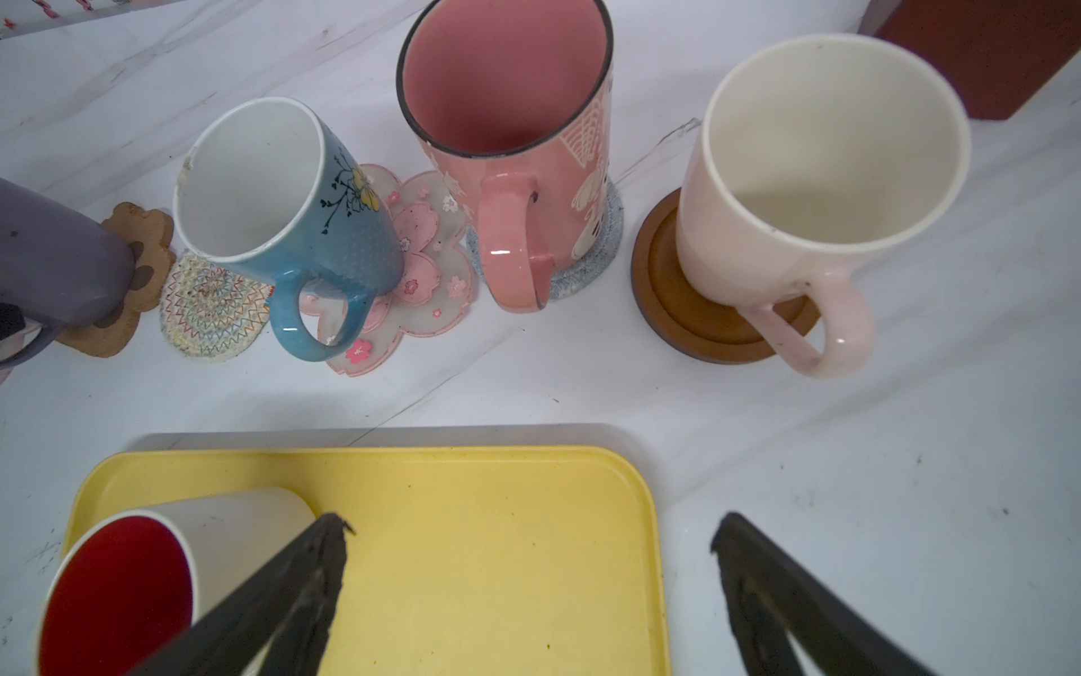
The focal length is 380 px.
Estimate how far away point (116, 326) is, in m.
0.301
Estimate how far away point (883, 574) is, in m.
0.184
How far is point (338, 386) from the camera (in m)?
0.260
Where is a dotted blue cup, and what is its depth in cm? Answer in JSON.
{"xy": [279, 209], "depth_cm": 23.1}
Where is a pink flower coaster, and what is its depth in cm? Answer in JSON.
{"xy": [422, 308], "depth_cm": 26.0}
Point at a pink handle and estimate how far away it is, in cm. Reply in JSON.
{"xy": [516, 259], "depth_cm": 13.8}
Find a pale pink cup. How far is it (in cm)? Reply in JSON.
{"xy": [827, 167], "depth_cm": 17.2}
